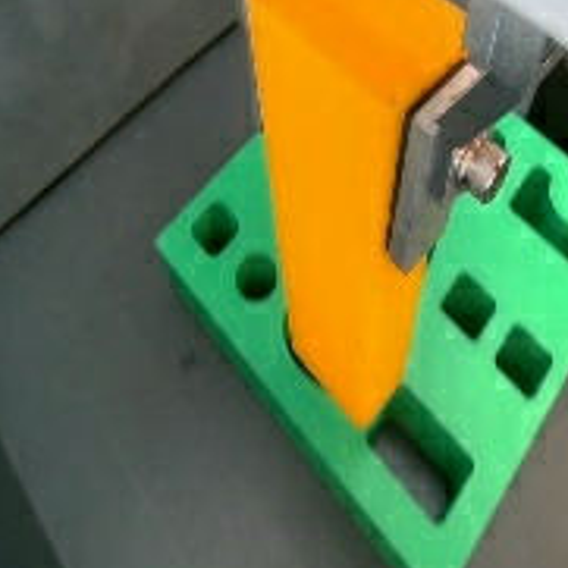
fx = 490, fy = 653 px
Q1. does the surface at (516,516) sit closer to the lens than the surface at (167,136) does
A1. Yes

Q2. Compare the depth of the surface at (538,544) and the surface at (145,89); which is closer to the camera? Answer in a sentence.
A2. The surface at (538,544) is nearer.

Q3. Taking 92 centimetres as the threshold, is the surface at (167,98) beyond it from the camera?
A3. No

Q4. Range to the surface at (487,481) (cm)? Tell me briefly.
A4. 25.8 centimetres.

